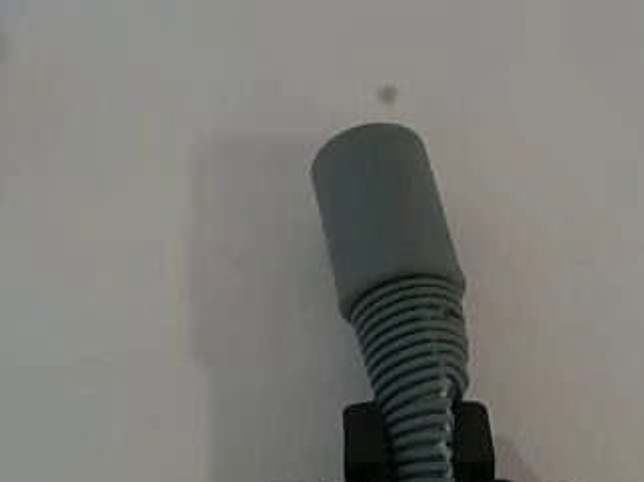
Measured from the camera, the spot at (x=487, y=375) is 15.9 cm away.
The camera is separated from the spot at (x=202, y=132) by 19.9 cm.
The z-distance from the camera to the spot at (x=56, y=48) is 21.9 cm.
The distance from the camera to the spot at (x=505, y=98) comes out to 19.7 cm.
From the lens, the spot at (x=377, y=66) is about 20.5 cm away.
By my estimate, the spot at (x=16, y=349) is 17.4 cm from the camera.
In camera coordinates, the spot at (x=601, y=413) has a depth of 15.1 cm.
